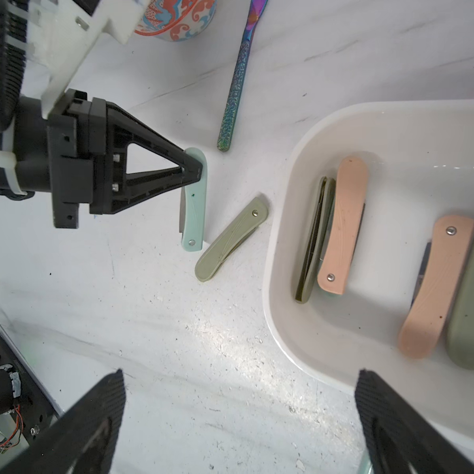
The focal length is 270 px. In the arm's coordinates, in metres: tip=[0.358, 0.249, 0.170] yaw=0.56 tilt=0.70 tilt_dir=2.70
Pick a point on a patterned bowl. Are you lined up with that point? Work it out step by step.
Patterned bowl: pixel (173, 21)
Where the gripper would land if lowered straight down: (309, 321)
Error right in the picture ≈ -0.115 m
Error up in the picture ≈ 0.260 m
Picture right, in the arm's axes = (cos(yaw), sin(yaw)) = (cos(0.56), sin(0.56)) = (0.847, 0.531)
Picture up, in the arm's axes = (-sin(yaw), cos(yaw)) = (-0.531, 0.847)
Move = error right × picture right + error up × picture up = -0.115 × (0.847, 0.531) + 0.260 × (-0.531, 0.847) = (-0.235, 0.159) m
New position = tip + move = (0.358, 0.249) + (-0.235, 0.159) = (0.123, 0.408) m
Distance to move = √((-0.235)² + 0.159²) = 0.284 m
Lined up (within 0.02 m)? 0.284 ≥ 0.02, so no
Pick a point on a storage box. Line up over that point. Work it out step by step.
Storage box: pixel (273, 267)
Where the gripper would land if lowered straight down: (309, 321)
Error right in the picture ≈ -0.015 m
Error up in the picture ≈ 0.041 m
Picture right, in the arm's axes = (cos(yaw), sin(yaw)) = (cos(0.56), sin(0.56)) = (0.847, 0.531)
Picture up, in the arm's axes = (-sin(yaw), cos(yaw)) = (-0.531, 0.847)
Move = error right × picture right + error up × picture up = -0.015 × (0.847, 0.531) + 0.041 × (-0.531, 0.847) = (-0.034, 0.027) m
New position = tip + move = (0.358, 0.249) + (-0.034, 0.027) = (0.324, 0.276) m
Distance to move = √((-0.034)² + 0.027²) = 0.043 m
Lined up already (within 0.02 m)? 0.043 ≥ 0.02, so no
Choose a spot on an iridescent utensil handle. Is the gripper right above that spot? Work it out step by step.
Iridescent utensil handle: pixel (235, 90)
Where the gripper would land if lowered straight down: (309, 321)
Error right in the picture ≈ -0.071 m
Error up in the picture ≈ 0.211 m
Picture right, in the arm's axes = (cos(yaw), sin(yaw)) = (cos(0.56), sin(0.56)) = (0.847, 0.531)
Picture up, in the arm's axes = (-sin(yaw), cos(yaw)) = (-0.531, 0.847)
Move = error right × picture right + error up × picture up = -0.071 × (0.847, 0.531) + 0.211 × (-0.531, 0.847) = (-0.172, 0.141) m
New position = tip + move = (0.358, 0.249) + (-0.172, 0.141) = (0.186, 0.390) m
Distance to move = √((-0.172)² + 0.141²) = 0.222 m
Lined up (within 0.02 m)? 0.222 ≥ 0.02, so no
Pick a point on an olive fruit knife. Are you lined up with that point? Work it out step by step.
Olive fruit knife: pixel (233, 240)
Where the gripper would land if lowered straight down: (309, 321)
Error right in the picture ≈ -0.072 m
Error up in the picture ≈ 0.065 m
Picture right, in the arm's axes = (cos(yaw), sin(yaw)) = (cos(0.56), sin(0.56)) = (0.847, 0.531)
Picture up, in the arm's axes = (-sin(yaw), cos(yaw)) = (-0.531, 0.847)
Move = error right × picture right + error up × picture up = -0.072 × (0.847, 0.531) + 0.065 × (-0.531, 0.847) = (-0.095, 0.017) m
New position = tip + move = (0.358, 0.249) + (-0.095, 0.017) = (0.263, 0.266) m
Distance to move = √((-0.095)² + 0.017²) = 0.097 m
Lined up (within 0.02 m)? 0.097 ≥ 0.02, so no
